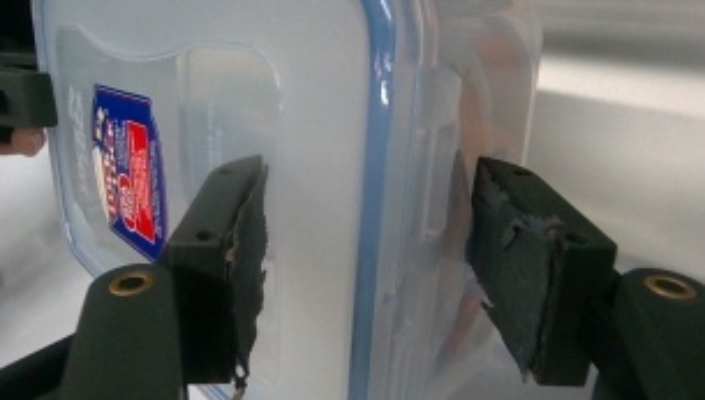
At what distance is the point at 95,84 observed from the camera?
0.591 feet

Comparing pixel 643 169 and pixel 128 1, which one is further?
pixel 643 169

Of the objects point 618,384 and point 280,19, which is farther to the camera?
point 280,19

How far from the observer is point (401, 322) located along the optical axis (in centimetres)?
9.0

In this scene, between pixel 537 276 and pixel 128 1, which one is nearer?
pixel 537 276

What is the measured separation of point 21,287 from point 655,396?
0.377 metres

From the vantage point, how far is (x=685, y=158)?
17.4 cm

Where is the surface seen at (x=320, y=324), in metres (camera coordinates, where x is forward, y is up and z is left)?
(0.093, -0.023, 0.006)

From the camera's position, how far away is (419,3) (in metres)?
0.075

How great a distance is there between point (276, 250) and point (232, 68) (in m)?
0.040

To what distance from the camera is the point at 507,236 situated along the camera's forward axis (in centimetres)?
8.8

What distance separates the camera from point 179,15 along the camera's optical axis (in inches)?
4.87

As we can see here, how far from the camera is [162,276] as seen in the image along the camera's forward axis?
67 mm

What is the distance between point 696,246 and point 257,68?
14.4 centimetres

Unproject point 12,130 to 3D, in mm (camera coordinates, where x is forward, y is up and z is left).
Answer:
(247, 36, 177)

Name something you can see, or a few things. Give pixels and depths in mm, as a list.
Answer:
- lid (234,49): 102 mm

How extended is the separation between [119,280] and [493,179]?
2.61 inches

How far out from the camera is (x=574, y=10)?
226mm
